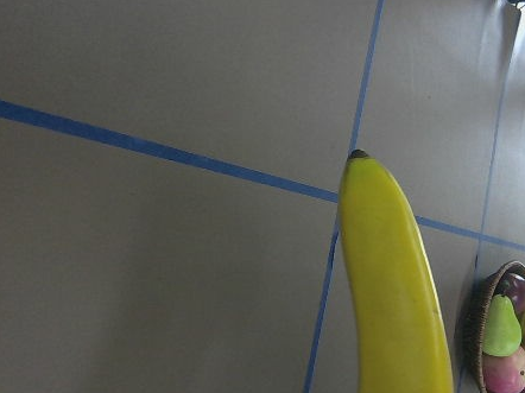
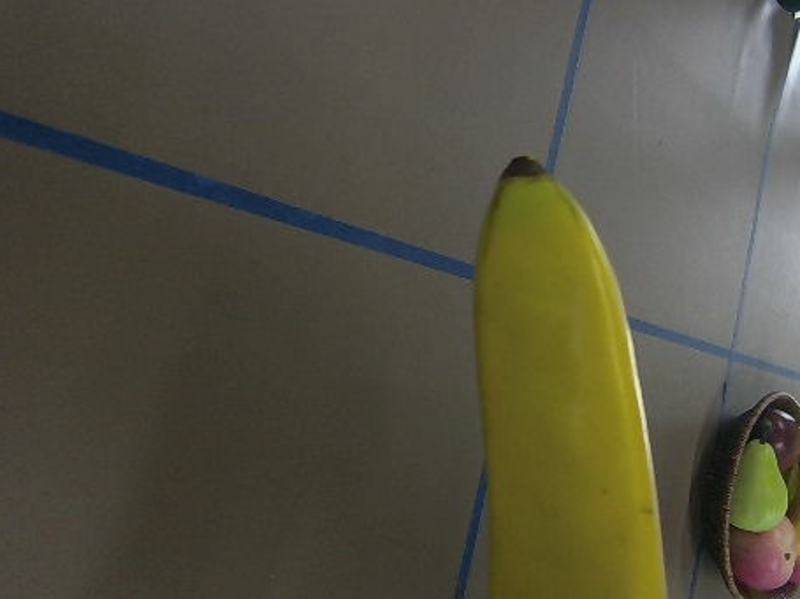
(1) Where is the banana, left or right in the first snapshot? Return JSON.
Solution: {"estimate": "right"}
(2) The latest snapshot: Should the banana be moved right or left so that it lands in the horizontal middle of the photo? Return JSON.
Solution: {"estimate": "left"}
